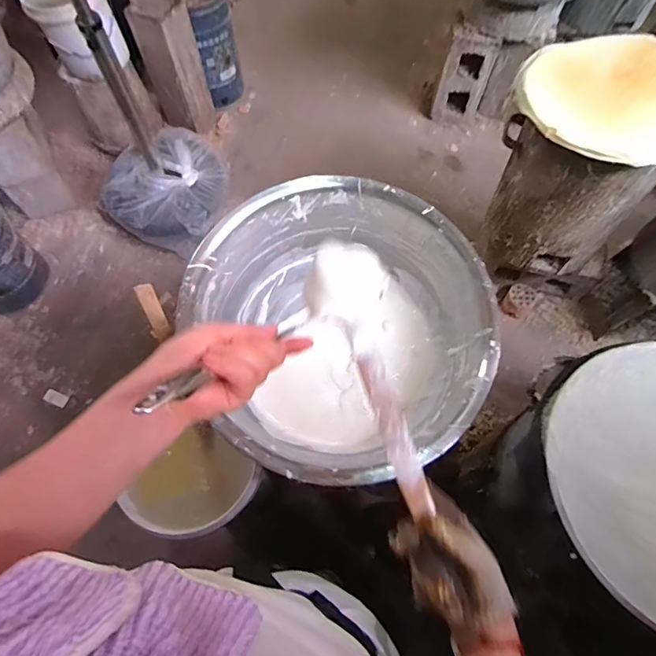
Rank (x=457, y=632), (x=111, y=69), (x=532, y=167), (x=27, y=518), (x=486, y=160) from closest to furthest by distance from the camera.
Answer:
(x=27, y=518) → (x=457, y=632) → (x=532, y=167) → (x=111, y=69) → (x=486, y=160)

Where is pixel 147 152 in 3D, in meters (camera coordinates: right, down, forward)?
(-0.676, -0.655, 1.647)

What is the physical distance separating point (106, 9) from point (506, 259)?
5.204 ft

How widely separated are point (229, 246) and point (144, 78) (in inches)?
64.84

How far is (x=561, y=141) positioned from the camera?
964mm

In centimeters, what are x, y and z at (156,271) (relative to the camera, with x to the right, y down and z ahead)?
(-66.3, -21.8, 170.5)

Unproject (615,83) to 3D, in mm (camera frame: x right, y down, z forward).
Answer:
(680, -577, 1031)

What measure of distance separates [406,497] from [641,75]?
1158mm

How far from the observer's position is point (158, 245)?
1666 millimetres

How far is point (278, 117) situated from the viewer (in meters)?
2.04

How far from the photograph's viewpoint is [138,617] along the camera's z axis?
8.53 inches

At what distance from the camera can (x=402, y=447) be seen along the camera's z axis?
0.48m

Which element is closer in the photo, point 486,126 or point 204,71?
point 204,71

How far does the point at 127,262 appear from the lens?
172.7cm

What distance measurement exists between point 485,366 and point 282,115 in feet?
5.66

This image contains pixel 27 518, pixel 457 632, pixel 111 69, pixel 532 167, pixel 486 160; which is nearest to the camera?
pixel 27 518

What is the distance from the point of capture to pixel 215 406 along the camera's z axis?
35.4 centimetres

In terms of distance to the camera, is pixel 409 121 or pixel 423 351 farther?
pixel 409 121

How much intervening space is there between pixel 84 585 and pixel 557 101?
123.8 centimetres

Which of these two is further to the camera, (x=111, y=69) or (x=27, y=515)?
(x=111, y=69)

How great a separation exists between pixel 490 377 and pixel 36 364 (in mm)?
1534

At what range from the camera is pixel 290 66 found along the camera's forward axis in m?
2.16

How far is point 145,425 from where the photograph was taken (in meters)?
0.34
